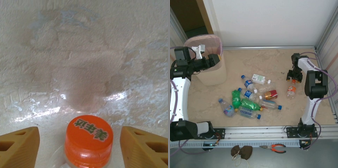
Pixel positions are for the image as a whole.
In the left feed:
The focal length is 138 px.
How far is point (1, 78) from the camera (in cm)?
10.3
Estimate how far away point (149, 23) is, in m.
0.088
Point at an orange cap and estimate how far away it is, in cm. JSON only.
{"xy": [88, 134], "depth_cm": 8.2}
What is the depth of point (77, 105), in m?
0.115
